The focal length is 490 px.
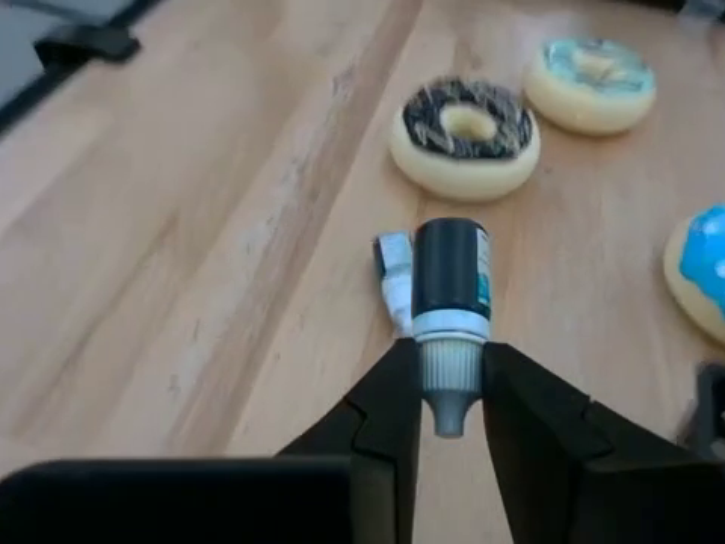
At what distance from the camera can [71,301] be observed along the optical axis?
0.22 metres

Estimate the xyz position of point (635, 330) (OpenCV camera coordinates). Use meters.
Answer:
(0.126, 0.027, 0.216)

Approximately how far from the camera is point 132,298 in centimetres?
22.2

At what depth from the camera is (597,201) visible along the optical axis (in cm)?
26.6

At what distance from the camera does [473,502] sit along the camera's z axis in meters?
0.17

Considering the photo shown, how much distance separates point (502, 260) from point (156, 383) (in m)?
0.16

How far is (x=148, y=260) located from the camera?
0.23 meters

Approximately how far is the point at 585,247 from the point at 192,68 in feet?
0.88

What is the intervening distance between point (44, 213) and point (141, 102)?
0.308 ft

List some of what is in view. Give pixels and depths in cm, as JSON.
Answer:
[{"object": "small bottle", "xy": [447, 287], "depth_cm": 11.1}]

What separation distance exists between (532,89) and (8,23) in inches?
13.95

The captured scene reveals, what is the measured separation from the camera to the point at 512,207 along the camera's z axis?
0.854ft

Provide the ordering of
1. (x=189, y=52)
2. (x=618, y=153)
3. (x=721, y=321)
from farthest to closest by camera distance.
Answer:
(x=189, y=52), (x=618, y=153), (x=721, y=321)

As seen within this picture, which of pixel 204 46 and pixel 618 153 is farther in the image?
pixel 204 46

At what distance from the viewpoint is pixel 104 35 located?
331mm

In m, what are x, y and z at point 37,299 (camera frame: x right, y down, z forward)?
(-0.140, 0.012, 0.220)

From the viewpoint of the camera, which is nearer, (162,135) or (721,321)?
(721,321)

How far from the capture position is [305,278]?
229 millimetres
